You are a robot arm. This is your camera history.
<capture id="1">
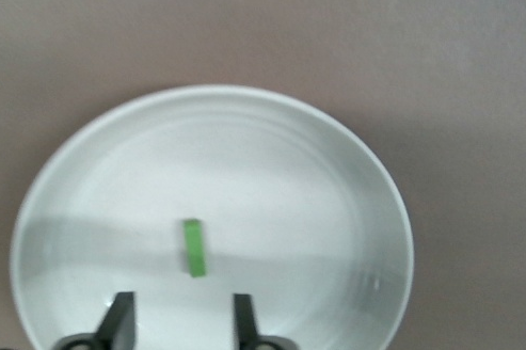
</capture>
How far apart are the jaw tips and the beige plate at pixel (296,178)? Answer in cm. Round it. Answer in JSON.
{"value_cm": 9}

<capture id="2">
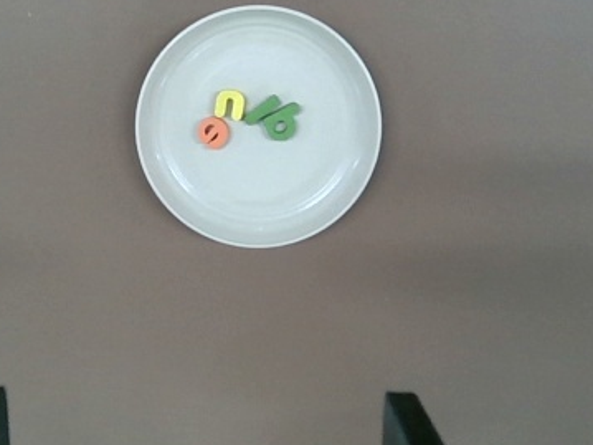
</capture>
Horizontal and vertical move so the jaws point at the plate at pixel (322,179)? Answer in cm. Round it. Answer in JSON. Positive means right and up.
{"right_cm": 8, "up_cm": 1}

